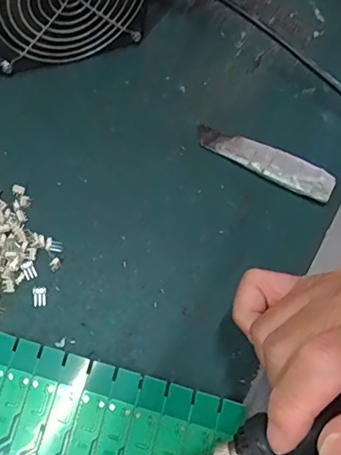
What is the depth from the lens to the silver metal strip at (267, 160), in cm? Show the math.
Opposite edges: (198, 128), (332, 193)
True size parallel to the image plane ≈ 10.4 cm
Apparent size = √((332 − 198)² + (193 − 128)²) = 149 px
Focal length ≈ 480 px
Depth = focal length × true size / apparent size = 480 × 10.4 / 149 = 33.5 cm
